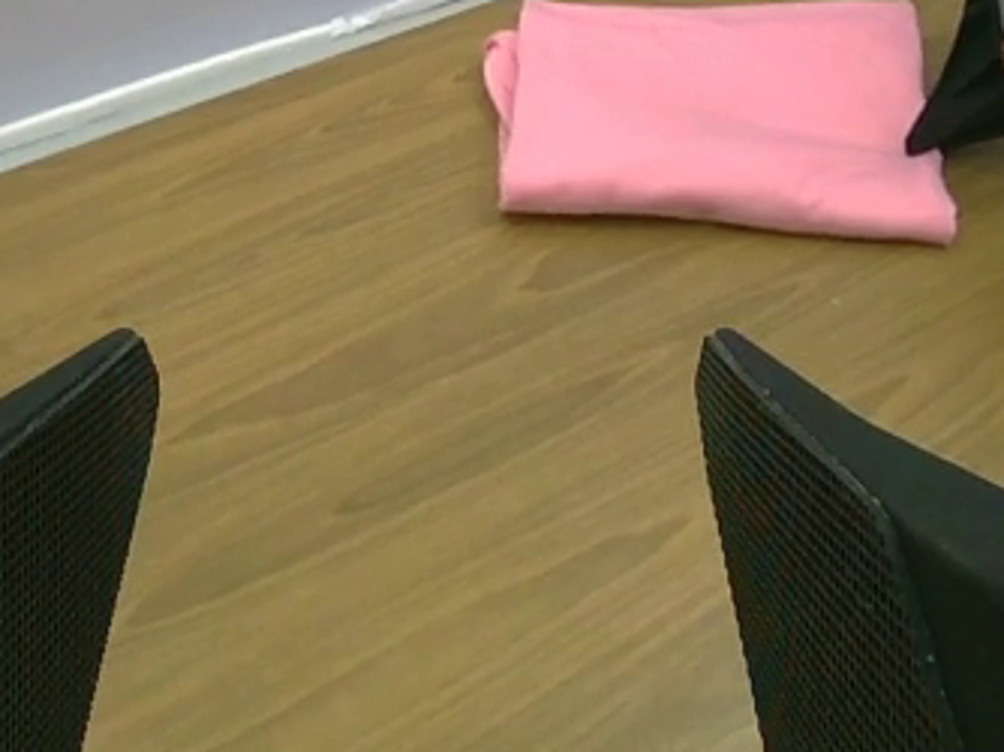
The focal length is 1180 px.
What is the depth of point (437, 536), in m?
0.502
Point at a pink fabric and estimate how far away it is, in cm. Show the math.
Pixel: (765, 118)
Opposite edges: (500, 118), (911, 121)
Span in the image = sqrt((911 - 500)^2 + (121 - 118)^2) = 411 px
Actual span ≈ 23.9 cm
Depth = focal length * actual span / span in the image = 1180 * 23.9 / 411 = 68.6 cm
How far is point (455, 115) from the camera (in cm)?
70.7
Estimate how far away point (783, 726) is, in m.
0.112
